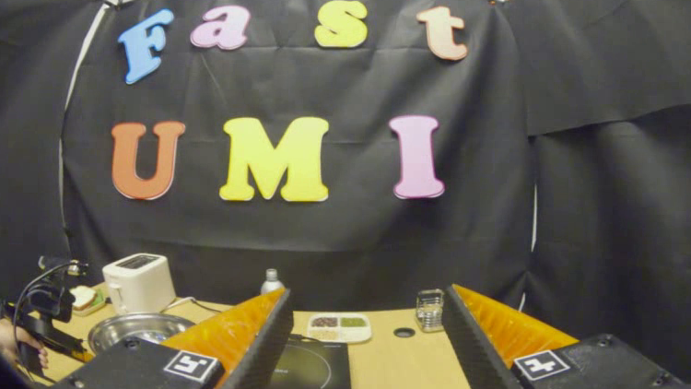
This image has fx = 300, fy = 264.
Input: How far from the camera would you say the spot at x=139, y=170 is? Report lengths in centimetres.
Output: Depth: 87.5 centimetres.
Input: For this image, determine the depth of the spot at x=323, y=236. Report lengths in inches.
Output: Somewhere near 36.3 inches.
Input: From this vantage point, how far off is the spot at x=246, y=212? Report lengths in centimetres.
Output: The depth is 92.4 centimetres.
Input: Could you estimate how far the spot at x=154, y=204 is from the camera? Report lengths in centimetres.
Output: Approximately 88.2 centimetres.
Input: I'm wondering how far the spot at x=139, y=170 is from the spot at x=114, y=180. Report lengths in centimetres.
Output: approx 13.1 centimetres
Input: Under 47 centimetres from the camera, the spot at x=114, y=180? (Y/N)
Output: N
